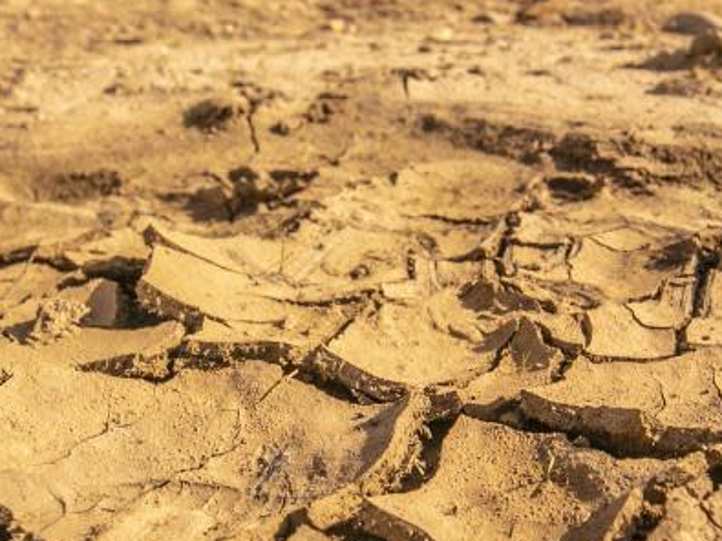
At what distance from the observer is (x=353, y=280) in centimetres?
186

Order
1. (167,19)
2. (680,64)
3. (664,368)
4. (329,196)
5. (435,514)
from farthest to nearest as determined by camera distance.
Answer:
(167,19) > (680,64) > (329,196) > (664,368) > (435,514)

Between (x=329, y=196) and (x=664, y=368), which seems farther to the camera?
(x=329, y=196)

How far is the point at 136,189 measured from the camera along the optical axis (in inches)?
99.3

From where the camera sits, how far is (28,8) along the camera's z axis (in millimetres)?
4525

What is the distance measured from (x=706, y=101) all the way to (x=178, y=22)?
8.96ft

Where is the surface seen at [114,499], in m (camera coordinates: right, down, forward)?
(-0.33, 0.32, 1.31)

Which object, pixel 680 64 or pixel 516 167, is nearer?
pixel 516 167

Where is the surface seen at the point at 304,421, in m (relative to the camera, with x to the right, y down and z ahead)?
(-0.08, 0.24, 1.44)

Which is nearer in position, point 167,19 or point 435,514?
point 435,514

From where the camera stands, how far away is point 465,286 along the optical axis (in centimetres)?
179

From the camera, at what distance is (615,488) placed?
1.19 metres

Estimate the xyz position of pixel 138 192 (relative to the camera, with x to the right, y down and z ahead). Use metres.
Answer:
(-0.61, -0.23, 2.50)

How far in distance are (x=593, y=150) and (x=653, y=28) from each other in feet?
6.42

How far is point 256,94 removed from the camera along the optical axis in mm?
3098

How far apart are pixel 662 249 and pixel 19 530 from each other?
4.36 feet

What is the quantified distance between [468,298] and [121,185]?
4.13ft

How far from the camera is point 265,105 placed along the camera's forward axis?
9.70 ft

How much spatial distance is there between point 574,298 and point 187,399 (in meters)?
0.76

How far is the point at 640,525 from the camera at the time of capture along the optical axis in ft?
3.70

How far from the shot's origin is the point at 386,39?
3.89 m

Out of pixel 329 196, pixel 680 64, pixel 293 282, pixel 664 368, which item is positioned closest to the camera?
pixel 664 368

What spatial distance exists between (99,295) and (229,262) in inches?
10.5
